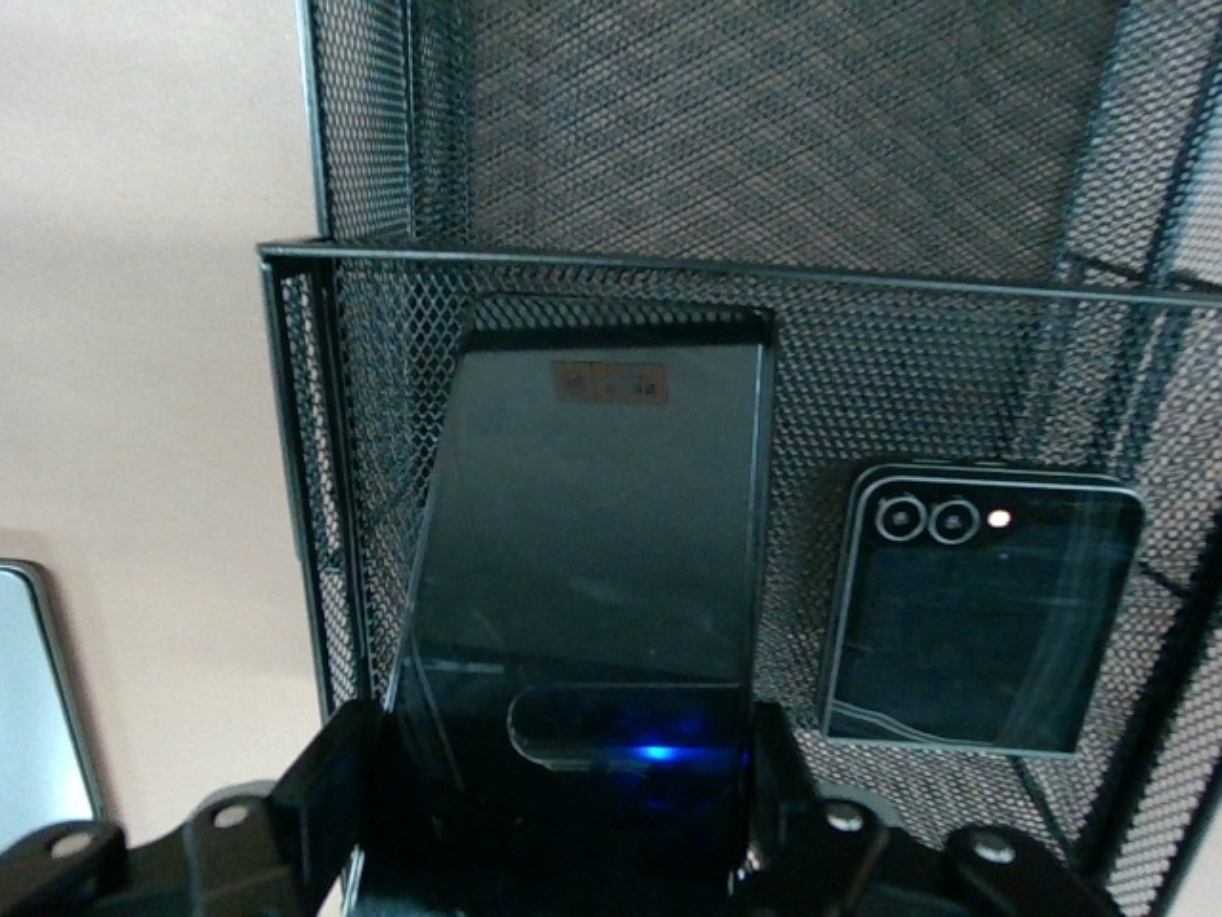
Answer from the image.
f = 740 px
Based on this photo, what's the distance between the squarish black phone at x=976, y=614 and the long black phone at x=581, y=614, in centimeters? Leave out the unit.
11.1
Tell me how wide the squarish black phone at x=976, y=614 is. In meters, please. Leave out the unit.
0.073
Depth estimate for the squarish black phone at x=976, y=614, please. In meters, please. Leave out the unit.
0.191
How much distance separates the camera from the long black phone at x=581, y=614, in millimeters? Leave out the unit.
145
